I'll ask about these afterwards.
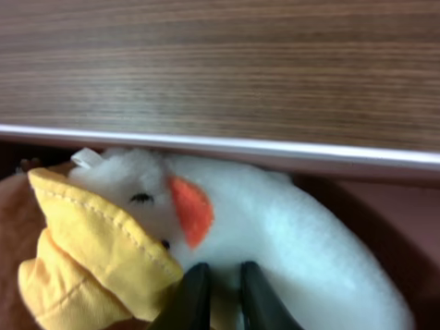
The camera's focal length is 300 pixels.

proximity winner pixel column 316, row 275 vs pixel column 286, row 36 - pixel column 316, row 275
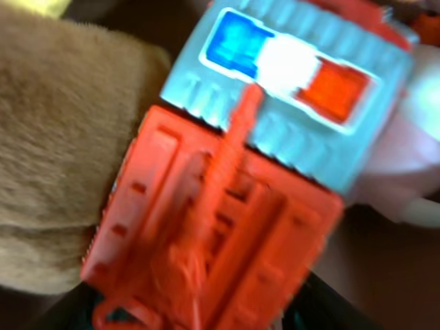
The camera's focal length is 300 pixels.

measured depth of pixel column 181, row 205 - 66 millimetres
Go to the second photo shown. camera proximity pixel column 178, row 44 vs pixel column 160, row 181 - pixel column 160, row 181
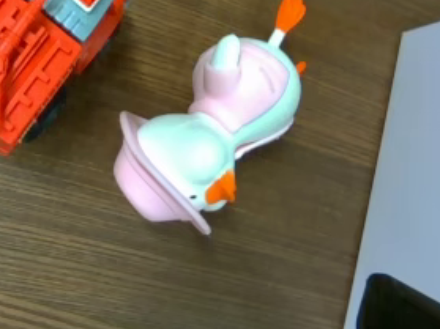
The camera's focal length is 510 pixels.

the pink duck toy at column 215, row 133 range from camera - 230 millimetres
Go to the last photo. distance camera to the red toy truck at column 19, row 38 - 166 millimetres
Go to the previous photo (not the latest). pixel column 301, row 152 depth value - 64 millimetres
